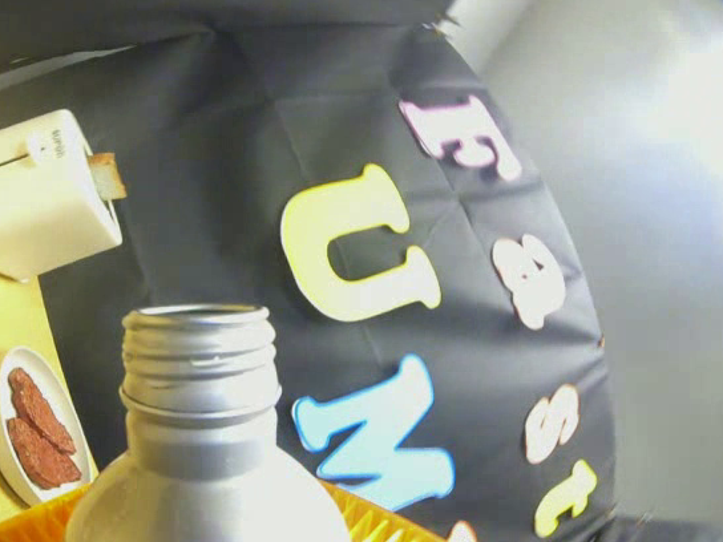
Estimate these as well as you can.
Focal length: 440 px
[request] Work out how far point <36, 243> is from the camera's viewpoint. Tell me briefly.
[reply] I'd say 34.1 cm.
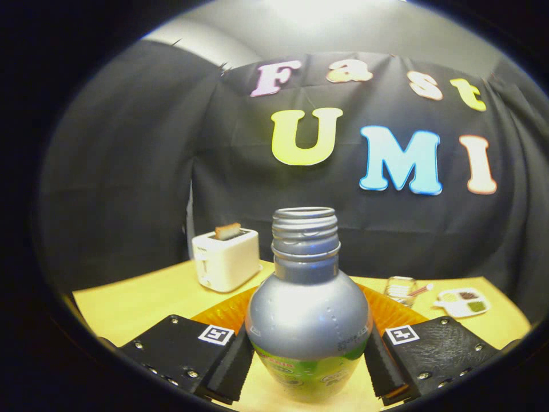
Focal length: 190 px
[request] Work out how far the silver metal bottle at <309, 320> is from the camera's viewpoint. Tell me briefly.
[reply] I'd say 6.1 cm.
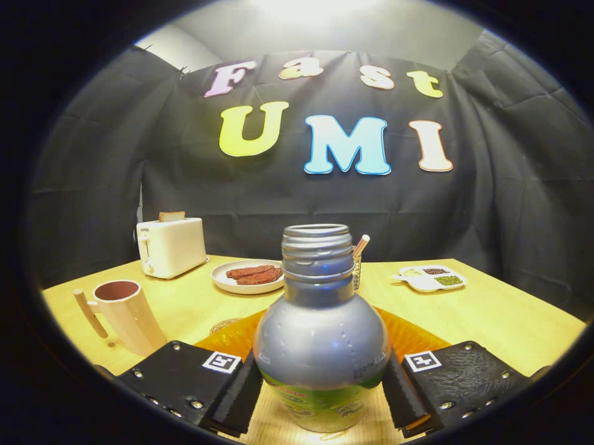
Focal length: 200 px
[request] Work out how far the bottle at <321, 334> is from the camera's viewpoint. Tell me briefly.
[reply] I'd say 6.6 cm.
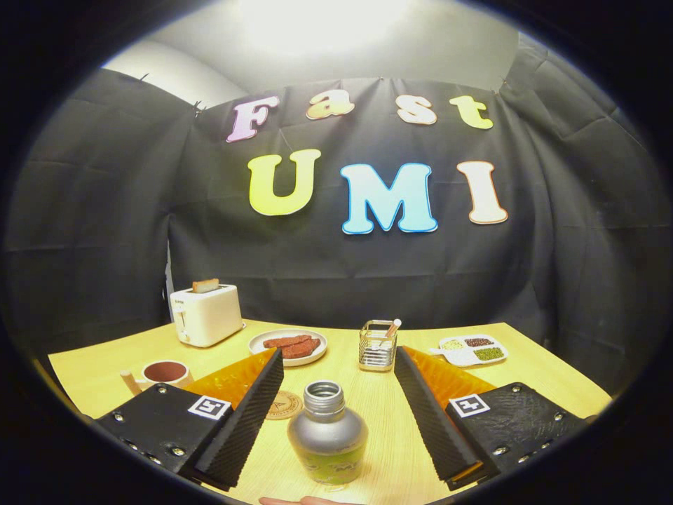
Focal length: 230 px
[request] Work out how far the white toaster at <207, 314> is from the camera's viewpoint. Tell me briefly.
[reply] I'd say 48.7 cm.
